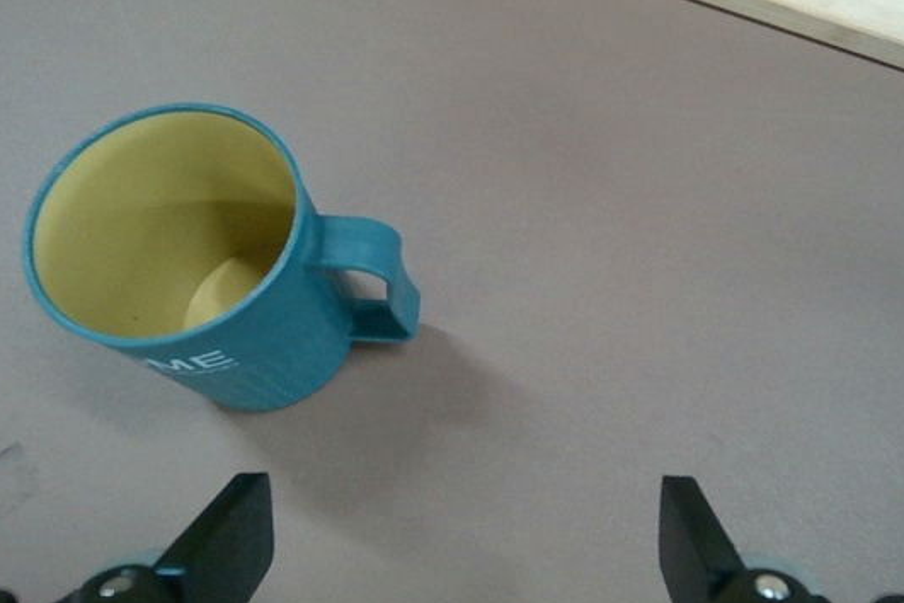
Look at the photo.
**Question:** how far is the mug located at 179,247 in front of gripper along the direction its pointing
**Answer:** 106 mm along the approach axis.

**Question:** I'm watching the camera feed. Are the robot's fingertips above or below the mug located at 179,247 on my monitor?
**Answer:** In the photo, the robot's fingertips are below the mug located at 179,247.

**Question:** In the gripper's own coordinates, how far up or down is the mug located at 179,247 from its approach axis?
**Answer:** Around 60 mm up, I think.

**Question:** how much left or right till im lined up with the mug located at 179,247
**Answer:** 122 mm to the left, more or less.

